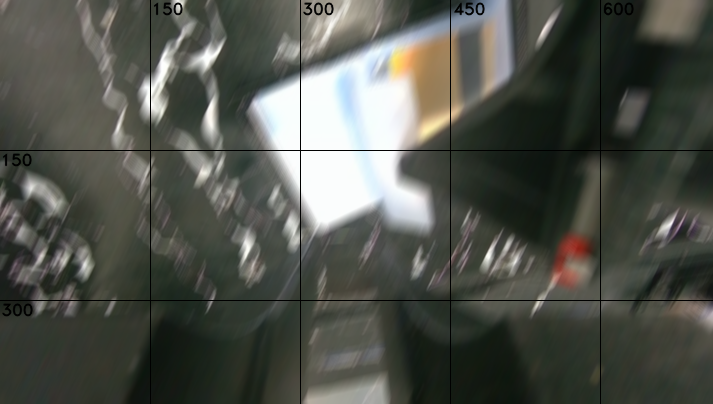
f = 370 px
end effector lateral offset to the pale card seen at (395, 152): right 2.5 centimeters
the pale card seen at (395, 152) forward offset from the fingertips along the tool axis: 5.7 centimeters
